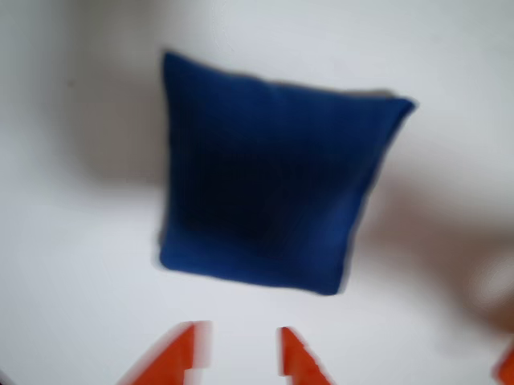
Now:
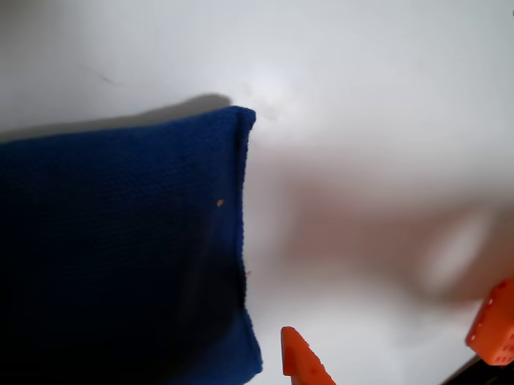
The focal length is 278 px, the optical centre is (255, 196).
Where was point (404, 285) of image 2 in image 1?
[453, 292]
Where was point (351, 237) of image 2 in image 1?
[423, 233]
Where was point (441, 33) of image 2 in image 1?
out of view
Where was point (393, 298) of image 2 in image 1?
[442, 301]
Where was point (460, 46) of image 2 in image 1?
out of view
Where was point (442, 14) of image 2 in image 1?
out of view
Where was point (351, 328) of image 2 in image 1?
[400, 313]
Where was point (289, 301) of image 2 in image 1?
[361, 268]
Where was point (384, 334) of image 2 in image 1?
[425, 331]
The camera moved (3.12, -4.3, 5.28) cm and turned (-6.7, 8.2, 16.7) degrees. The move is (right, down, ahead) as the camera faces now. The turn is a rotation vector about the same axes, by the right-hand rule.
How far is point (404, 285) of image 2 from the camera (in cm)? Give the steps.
Same point in image 1: (453, 292)
Lens distortion: small
With the camera's turn undone = (453, 292) rotated by (6.7, -8.2, -16.7) degrees = (408, 202)
Parallax in y = 202 − 285 = -83 px
Pixels from centre = 202 − 196 = 6 px
Depth = (focal length × move down − pixels from centre × move ahead) ÷ parallax = (278 × (-4.3) − 6 × 5.28) ÷ (-83) = (-1195.4 − 31.68) ÷ (-83) = -1227.08 ÷ (-83) = 14.8 cm
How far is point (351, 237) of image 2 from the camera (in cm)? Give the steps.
Same point in image 1: (423, 233)
Lens distortion: small
With the camera's turn undone = (423, 233) rotated by (6.7, -8.2, -16.7) degrees = (372, 159)
Parallax in y = 159 − 237 = -78 px
Pixels from centre = 159 − 196 = -37 px
Depth = (focal length × move down − pixels from centre × move ahead) ÷ parallax = (278 × (-4.3) − (-37) × 5.28) ÷ (-78) = (-1195.4 − (-195.36)) ÷ (-78) = -1000.04 ÷ (-78) = 12.8 cm
